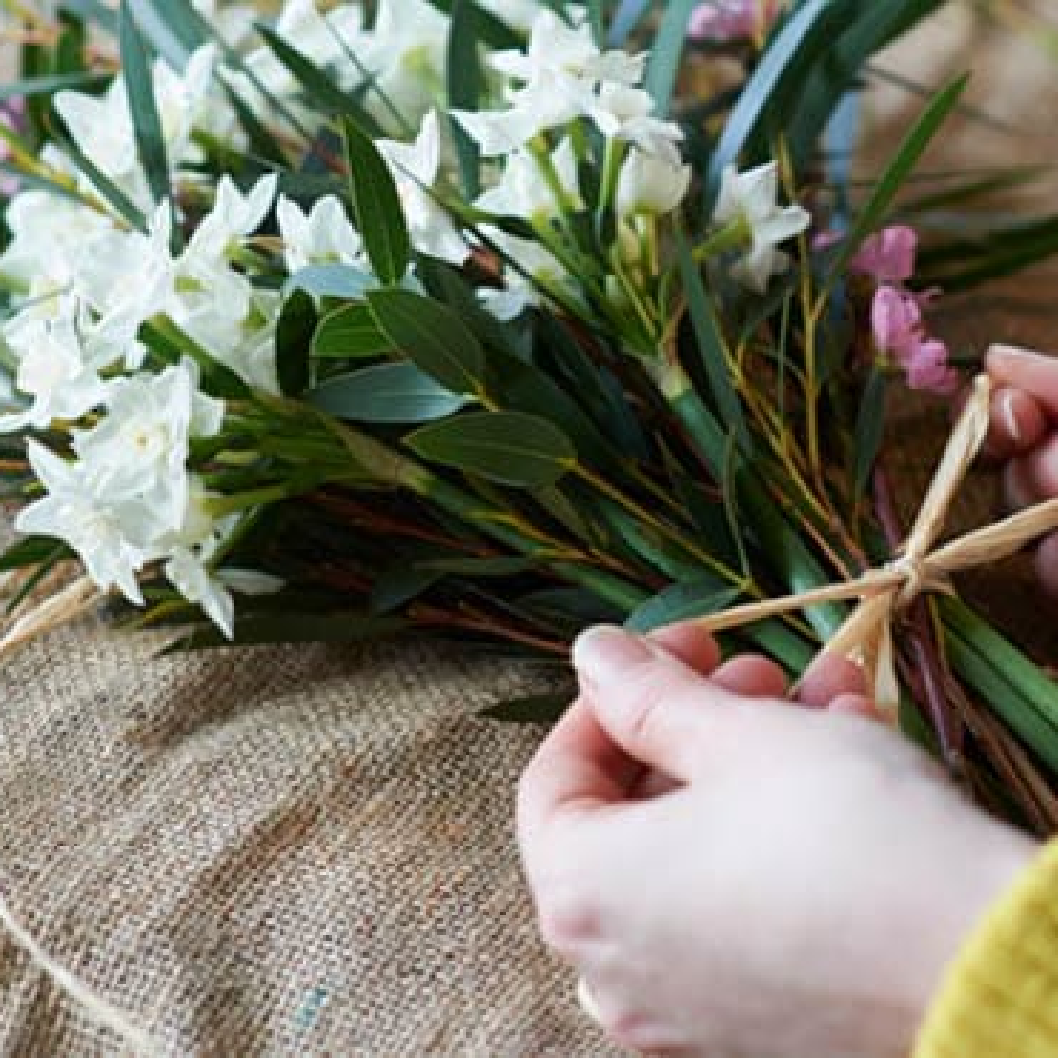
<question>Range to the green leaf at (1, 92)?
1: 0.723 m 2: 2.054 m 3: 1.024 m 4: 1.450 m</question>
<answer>1</answer>
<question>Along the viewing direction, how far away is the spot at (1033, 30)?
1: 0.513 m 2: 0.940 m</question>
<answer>2</answer>
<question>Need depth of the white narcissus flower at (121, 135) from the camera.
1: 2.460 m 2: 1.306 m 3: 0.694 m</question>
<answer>3</answer>
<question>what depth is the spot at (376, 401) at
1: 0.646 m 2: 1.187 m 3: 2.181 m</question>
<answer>1</answer>
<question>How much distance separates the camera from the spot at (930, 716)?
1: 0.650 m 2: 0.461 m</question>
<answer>1</answer>
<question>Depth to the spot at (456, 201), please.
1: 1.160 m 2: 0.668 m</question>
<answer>2</answer>
